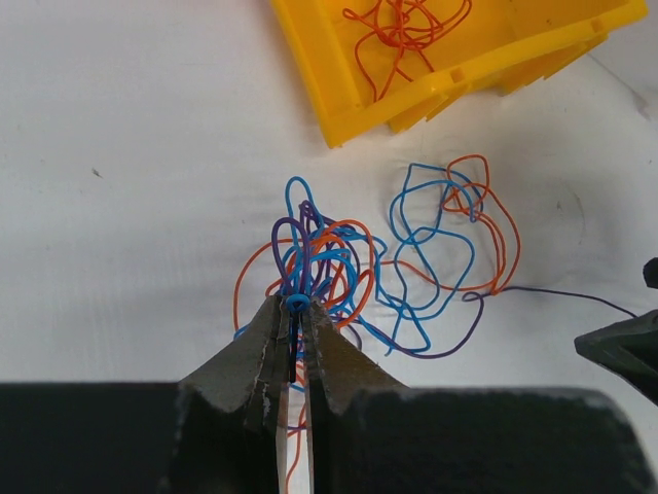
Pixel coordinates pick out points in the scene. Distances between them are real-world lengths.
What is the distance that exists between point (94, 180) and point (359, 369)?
224mm

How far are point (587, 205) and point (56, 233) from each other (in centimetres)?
34.5

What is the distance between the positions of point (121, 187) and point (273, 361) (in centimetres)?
20.3

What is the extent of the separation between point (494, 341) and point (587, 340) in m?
0.054

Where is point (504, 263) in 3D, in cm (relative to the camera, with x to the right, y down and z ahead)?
(11.6, 1.1, 30.3)

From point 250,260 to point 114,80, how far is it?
0.436ft

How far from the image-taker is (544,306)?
0.308 metres

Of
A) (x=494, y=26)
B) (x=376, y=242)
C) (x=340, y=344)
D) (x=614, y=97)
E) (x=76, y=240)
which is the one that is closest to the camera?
(x=340, y=344)

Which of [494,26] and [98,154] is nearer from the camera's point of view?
[98,154]

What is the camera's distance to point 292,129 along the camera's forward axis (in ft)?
0.911

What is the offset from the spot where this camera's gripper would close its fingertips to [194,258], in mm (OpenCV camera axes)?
(-68, -13, 108)

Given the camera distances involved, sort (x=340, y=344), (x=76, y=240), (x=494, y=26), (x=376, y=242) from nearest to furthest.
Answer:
(x=340, y=344), (x=76, y=240), (x=376, y=242), (x=494, y=26)

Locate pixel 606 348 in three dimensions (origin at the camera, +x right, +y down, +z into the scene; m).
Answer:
(0.151, 0.055, 0.250)

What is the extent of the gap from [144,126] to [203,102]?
0.123 ft

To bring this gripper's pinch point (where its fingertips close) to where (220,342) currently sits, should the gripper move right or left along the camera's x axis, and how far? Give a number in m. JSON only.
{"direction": "left", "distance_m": 0.053}

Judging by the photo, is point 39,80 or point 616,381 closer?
point 39,80

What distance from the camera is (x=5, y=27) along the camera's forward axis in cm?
24.4

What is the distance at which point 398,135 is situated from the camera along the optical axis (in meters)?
0.293

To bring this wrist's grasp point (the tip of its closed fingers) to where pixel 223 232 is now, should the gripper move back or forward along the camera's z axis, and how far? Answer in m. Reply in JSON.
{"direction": "forward", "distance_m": 0.113}

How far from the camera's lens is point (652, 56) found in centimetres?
30.8

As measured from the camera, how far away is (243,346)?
9.7 centimetres

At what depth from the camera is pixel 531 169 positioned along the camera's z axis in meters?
0.314

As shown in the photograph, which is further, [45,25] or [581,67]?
[581,67]

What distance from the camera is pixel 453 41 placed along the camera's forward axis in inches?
12.01

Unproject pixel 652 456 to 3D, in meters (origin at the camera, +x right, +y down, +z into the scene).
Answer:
(0.223, 0.144, 0.317)

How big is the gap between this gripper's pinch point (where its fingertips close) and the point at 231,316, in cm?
12.1

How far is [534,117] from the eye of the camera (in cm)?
31.9
